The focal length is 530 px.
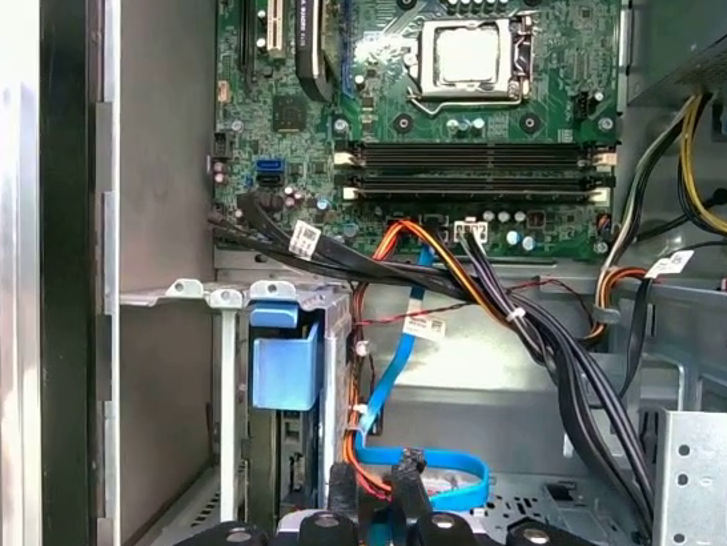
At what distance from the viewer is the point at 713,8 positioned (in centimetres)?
23.4

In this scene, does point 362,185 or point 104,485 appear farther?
point 362,185

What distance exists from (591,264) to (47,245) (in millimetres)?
291

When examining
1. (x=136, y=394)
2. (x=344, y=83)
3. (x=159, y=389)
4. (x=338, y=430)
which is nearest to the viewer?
(x=338, y=430)

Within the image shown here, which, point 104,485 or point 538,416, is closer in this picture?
point 104,485

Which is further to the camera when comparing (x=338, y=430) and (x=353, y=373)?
(x=353, y=373)

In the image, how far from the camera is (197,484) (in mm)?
310

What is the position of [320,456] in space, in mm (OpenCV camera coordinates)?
(-17, 72, 206)

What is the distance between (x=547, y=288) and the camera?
32.8cm

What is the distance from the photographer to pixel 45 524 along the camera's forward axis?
185 millimetres

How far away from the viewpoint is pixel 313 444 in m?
0.206

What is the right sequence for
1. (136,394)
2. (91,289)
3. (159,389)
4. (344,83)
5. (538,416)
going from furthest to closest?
1. (538,416)
2. (344,83)
3. (159,389)
4. (136,394)
5. (91,289)

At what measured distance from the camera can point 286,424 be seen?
7.90 inches

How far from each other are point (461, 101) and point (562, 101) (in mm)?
59

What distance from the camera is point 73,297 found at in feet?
0.596

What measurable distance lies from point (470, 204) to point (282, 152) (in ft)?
0.395

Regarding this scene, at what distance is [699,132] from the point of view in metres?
0.320

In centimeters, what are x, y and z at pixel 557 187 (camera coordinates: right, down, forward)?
(11.2, -5.0, 31.0)

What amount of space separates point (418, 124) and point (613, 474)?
21.4 centimetres

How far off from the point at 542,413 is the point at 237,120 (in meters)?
0.270

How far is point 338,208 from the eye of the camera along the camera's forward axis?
32.9 centimetres

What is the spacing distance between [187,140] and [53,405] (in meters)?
0.170

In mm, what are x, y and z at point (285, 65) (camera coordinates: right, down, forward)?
(-49, -130, 329)
